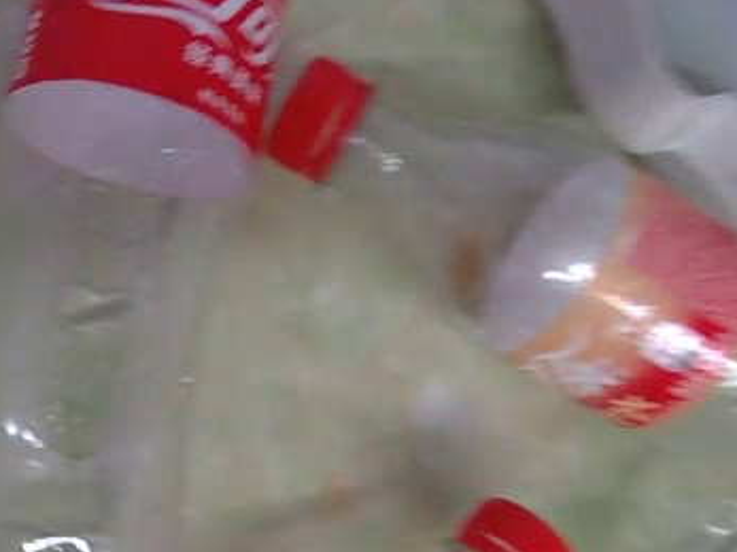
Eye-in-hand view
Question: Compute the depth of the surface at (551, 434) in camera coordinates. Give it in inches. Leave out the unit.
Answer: 10.3

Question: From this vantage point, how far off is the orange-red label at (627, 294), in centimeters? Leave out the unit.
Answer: 21.1

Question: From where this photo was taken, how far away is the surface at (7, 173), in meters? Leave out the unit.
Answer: 0.224

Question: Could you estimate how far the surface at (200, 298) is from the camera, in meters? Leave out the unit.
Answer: 0.234

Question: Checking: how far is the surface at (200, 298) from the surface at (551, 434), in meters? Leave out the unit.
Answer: 0.115

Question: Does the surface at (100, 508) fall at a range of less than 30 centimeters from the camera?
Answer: Yes

